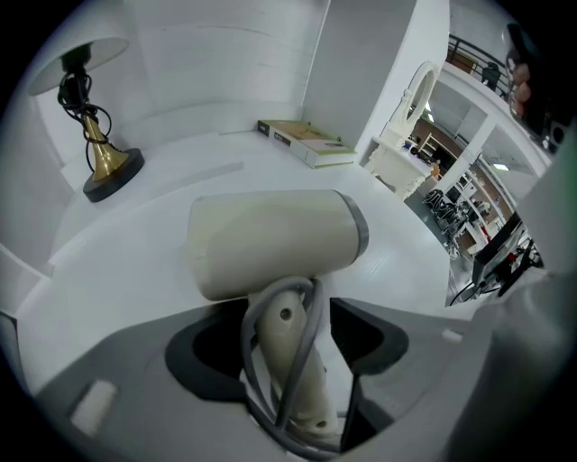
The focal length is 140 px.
depth from camera for the hair dryer at [270, 243]
(A) 6.5 cm
(B) 23.9 cm
(C) 12.5 cm
(D) 45.9 cm
Answer: A
Could you tell me how far apart the hair dryer at [270, 243] and the point at [199, 222] really are?
(A) 1.2 cm
(B) 2.1 cm
(C) 0.7 cm
(D) 3.7 cm
Answer: D
Please report the distance between the lens and the point at [172, 217].
(A) 8.1 cm
(B) 3.0 cm
(C) 4.9 cm
(D) 13.4 cm
Answer: D
What's the distance from my viewpoint to the point at [303, 318]?
(A) 4.1 cm
(B) 6.5 cm
Answer: B
